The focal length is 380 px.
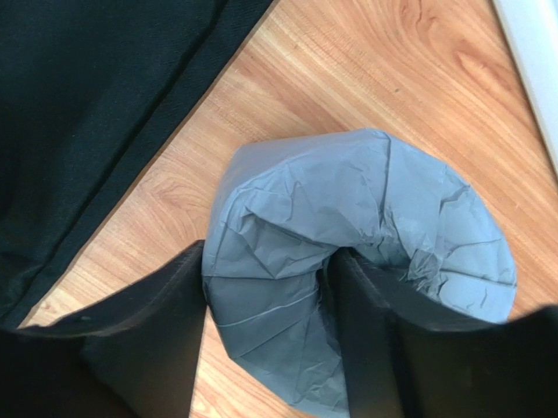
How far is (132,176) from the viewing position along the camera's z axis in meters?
0.204

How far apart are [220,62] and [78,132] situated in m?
0.085

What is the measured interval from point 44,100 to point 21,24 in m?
0.038

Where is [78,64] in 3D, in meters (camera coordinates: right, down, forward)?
(-0.105, -0.076, 0.191)

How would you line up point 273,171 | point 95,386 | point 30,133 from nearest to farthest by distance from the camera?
point 95,386
point 273,171
point 30,133

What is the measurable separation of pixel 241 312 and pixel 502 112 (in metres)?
0.235

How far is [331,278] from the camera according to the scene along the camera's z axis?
0.133 metres

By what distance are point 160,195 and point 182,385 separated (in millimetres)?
132

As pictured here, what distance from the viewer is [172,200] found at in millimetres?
219

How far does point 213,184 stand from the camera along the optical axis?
0.223 m

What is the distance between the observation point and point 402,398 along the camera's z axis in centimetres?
6.5

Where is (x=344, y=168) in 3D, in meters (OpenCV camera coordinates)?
(0.020, -0.013, 0.117)

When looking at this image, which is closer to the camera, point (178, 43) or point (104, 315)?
point (104, 315)

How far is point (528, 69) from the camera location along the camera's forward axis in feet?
0.785

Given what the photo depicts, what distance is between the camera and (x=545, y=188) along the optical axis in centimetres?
27.1

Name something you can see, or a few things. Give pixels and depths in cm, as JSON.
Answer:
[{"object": "wooden table", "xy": [392, 61], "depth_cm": 23.6}, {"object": "grey roll", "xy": [374, 200], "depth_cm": 11.7}]

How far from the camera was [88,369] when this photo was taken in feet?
0.182

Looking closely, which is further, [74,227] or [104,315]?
[74,227]
